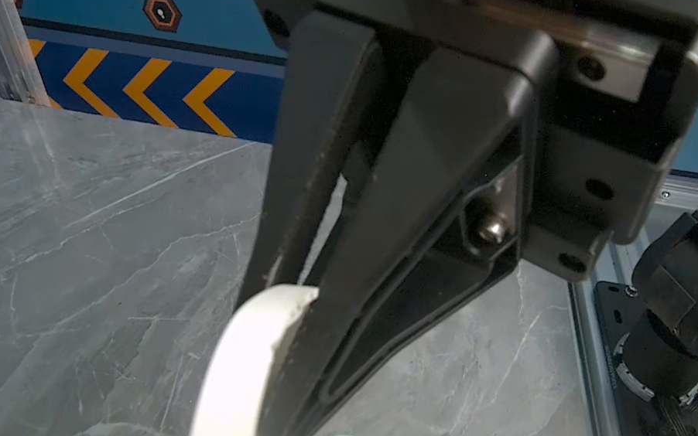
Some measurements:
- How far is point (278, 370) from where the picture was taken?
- 9.4 cm
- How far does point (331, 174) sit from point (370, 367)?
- 4.3 cm
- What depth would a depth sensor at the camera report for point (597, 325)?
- 46.7 cm
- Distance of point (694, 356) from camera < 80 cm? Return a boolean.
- true
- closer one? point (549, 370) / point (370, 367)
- point (370, 367)
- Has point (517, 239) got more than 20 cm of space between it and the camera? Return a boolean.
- false
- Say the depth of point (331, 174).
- 11.0 cm
